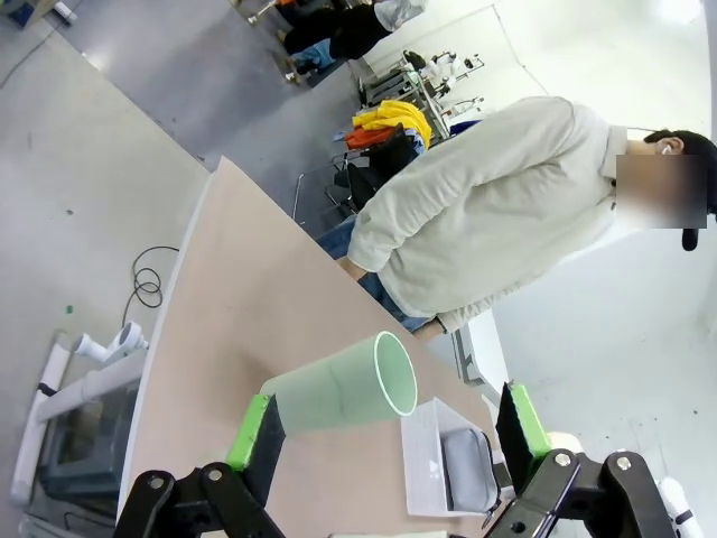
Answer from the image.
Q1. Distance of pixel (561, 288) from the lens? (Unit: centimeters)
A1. ~316.3 cm

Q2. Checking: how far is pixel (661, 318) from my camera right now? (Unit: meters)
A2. ~2.975 m

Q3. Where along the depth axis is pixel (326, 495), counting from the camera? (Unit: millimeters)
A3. ~469 mm

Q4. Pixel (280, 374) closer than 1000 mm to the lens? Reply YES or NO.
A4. YES

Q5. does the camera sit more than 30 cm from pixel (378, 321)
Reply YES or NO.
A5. YES

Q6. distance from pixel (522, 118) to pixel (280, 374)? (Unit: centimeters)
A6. ~59.7 cm

